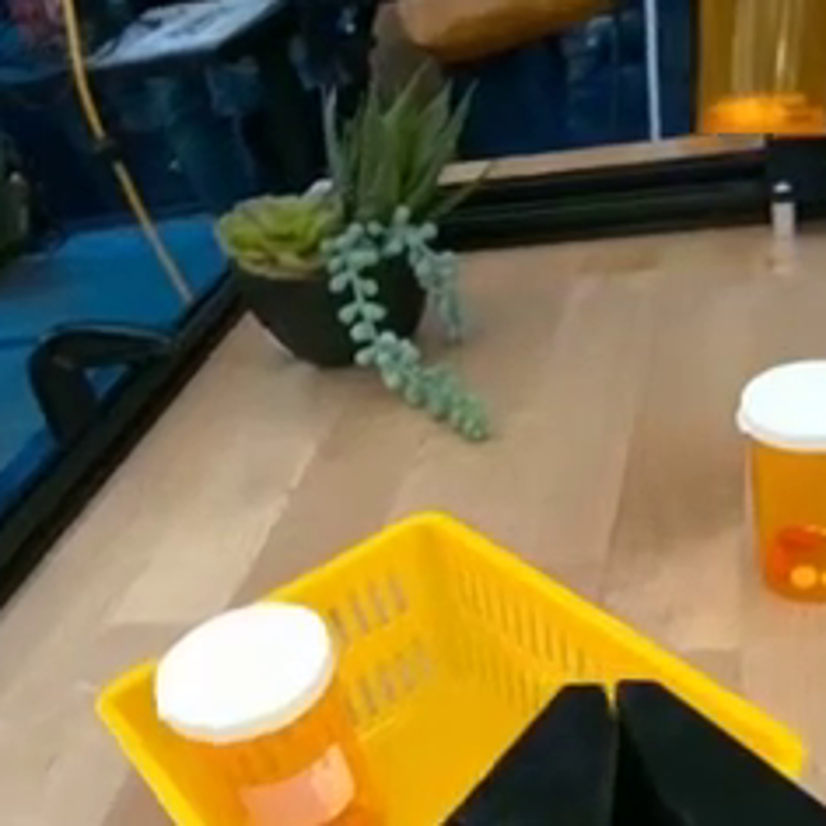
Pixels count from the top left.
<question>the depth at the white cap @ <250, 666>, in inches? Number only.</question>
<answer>11.1</answer>
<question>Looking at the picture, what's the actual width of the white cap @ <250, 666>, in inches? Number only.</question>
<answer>1.8</answer>
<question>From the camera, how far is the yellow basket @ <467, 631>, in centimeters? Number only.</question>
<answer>34.7</answer>
